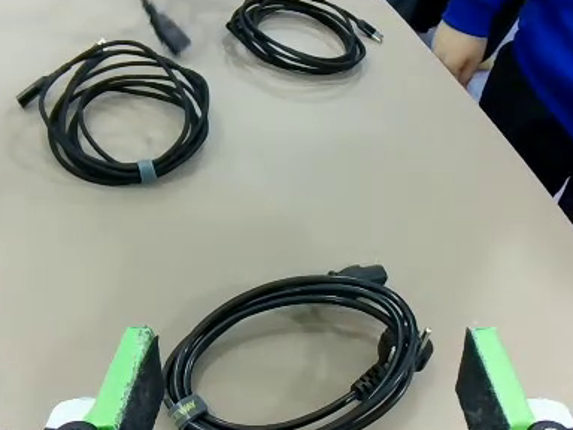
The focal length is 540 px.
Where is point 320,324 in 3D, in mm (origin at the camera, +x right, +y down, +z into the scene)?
(23, 76, 372)

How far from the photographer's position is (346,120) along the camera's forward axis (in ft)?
1.691

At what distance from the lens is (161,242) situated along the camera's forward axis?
1.260 feet

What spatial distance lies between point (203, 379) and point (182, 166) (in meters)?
0.180

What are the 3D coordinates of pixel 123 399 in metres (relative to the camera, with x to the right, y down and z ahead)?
(-0.036, 0.041, 0.113)

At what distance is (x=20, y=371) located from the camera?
302mm

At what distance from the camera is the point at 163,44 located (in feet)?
1.740

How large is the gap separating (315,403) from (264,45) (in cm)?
35.8

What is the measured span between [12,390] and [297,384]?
181 mm

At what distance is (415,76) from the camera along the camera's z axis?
1.951ft

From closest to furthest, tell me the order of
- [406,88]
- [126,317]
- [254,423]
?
[254,423] < [126,317] < [406,88]

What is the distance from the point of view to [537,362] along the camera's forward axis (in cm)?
38.7

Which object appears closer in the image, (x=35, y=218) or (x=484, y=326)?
(x=35, y=218)

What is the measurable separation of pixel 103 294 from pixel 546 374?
1.106 ft

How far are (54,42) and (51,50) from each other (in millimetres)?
12

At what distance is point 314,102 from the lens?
52.1 centimetres

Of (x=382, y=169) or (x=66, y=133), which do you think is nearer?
(x=66, y=133)

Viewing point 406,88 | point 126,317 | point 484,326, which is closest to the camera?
point 126,317

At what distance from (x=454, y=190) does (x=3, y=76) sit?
0.438 metres

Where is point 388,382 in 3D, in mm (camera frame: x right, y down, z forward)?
(61, 100, 311)

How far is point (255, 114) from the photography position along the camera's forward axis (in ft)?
1.617

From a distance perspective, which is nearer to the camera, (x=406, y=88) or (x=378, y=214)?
(x=378, y=214)

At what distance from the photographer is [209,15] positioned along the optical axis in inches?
22.88
